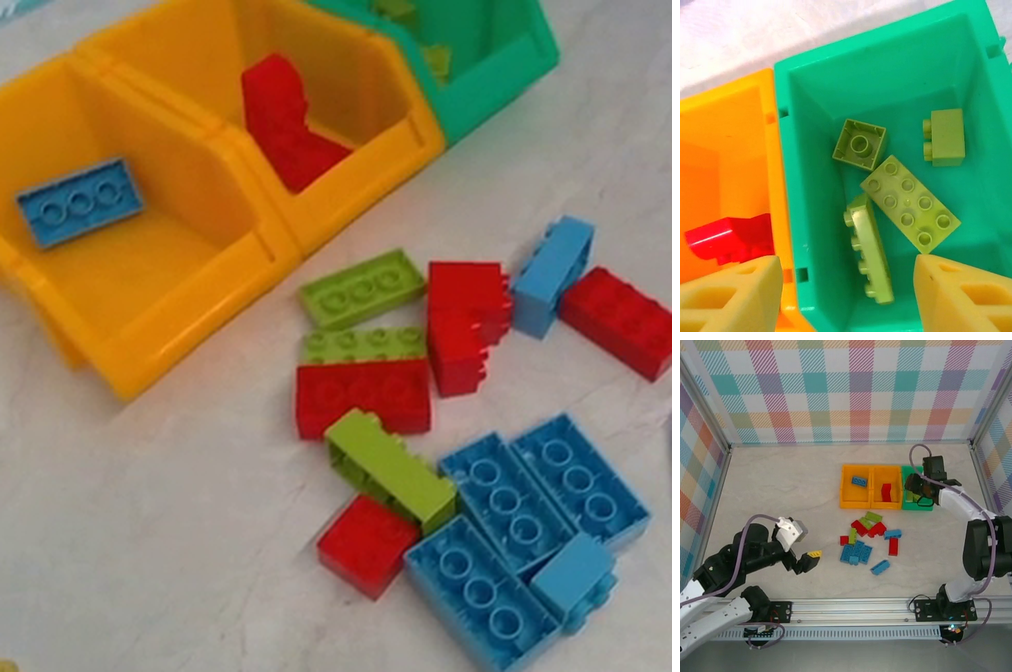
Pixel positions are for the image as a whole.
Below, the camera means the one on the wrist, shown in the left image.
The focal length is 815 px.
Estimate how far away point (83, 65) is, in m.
0.444
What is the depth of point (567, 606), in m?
0.316
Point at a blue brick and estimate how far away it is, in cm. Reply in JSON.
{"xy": [81, 205], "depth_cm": 46.5}
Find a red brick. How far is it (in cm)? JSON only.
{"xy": [286, 114], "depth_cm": 46.3}
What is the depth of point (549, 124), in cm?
54.1
